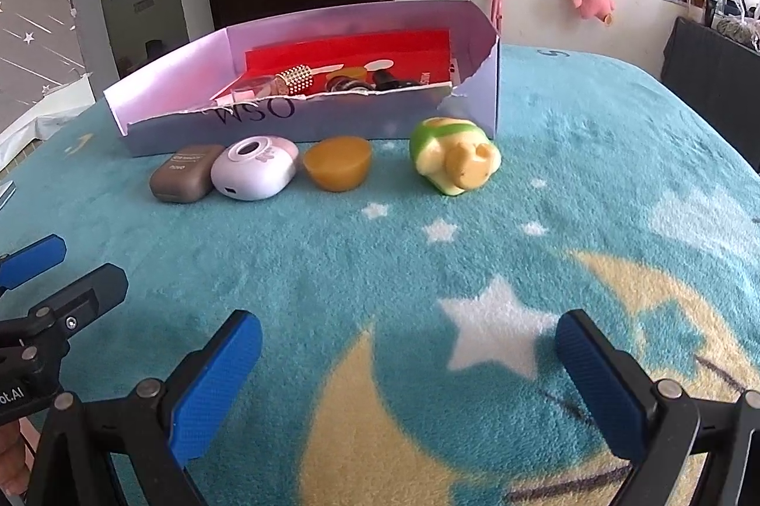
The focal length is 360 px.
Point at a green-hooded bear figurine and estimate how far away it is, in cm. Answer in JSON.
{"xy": [450, 151], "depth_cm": 16.0}
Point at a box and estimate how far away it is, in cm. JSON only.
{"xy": [155, 104], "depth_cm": 27.5}
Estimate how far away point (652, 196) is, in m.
0.166
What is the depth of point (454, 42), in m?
0.368
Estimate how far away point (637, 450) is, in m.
0.050
